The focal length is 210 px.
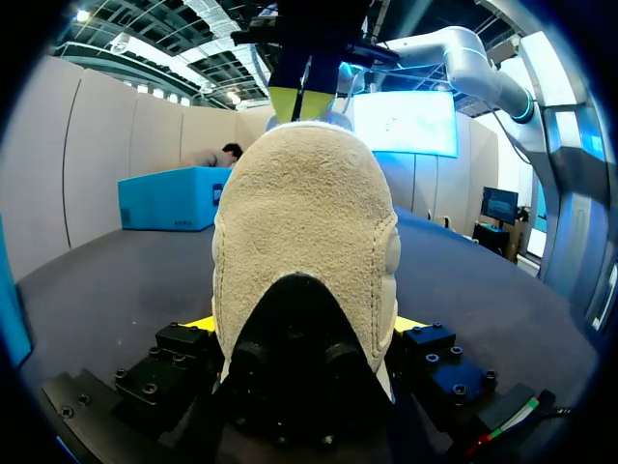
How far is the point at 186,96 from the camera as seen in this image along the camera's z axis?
12.337 ft

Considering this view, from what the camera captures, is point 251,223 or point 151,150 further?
point 151,150

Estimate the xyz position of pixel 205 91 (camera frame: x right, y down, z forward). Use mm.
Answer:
(-2748, -3917, 3960)

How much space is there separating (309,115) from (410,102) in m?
2.024

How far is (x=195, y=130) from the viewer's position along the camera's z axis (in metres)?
2.037

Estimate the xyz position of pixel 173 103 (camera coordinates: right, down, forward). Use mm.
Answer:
(-1552, -1540, 1609)

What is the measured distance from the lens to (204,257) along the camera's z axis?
0.271 m

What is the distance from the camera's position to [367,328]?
0.219 ft

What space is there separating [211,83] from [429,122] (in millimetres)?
5266

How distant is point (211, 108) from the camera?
2.094 m

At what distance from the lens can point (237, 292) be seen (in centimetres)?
6.9

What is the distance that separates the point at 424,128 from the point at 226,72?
5.000 metres

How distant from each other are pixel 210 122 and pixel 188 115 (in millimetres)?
335

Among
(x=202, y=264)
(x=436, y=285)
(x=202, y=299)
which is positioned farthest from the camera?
(x=202, y=264)

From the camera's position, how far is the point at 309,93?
10.7 cm

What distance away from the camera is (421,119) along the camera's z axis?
1429 mm

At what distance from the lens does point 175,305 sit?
0.508 ft

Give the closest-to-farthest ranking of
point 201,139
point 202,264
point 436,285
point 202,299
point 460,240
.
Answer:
point 202,299 → point 436,285 → point 202,264 → point 460,240 → point 201,139

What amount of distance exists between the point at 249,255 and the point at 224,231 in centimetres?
1.4

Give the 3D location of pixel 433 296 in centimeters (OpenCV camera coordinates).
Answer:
(13.5, 6.4, 18.3)

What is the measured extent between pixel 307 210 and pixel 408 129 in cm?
199.3

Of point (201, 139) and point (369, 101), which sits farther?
point (201, 139)

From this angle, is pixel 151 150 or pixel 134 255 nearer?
pixel 134 255
